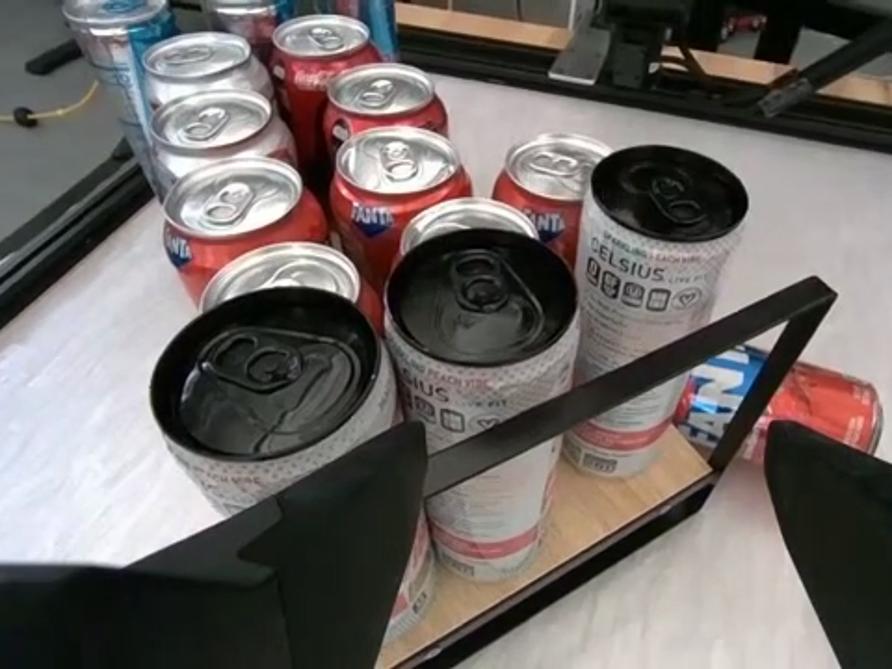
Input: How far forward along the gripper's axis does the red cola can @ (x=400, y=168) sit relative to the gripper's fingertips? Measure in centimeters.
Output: About 17.3cm, forward only.
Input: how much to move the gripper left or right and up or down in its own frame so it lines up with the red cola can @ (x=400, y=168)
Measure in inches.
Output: You'd move 2.7in to the left and 1.4in up.
